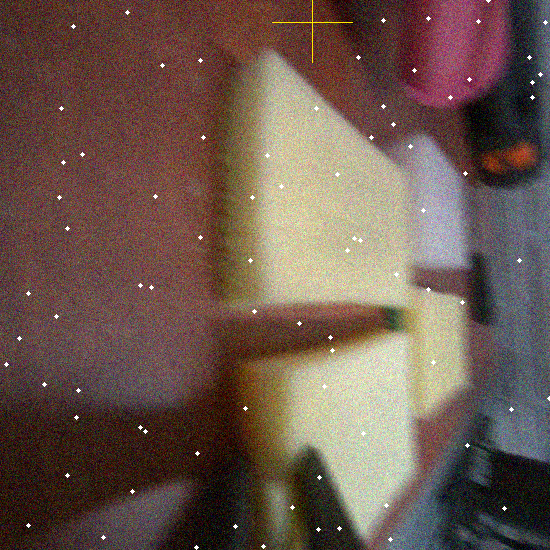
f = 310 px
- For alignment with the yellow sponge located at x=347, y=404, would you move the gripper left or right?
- Right.
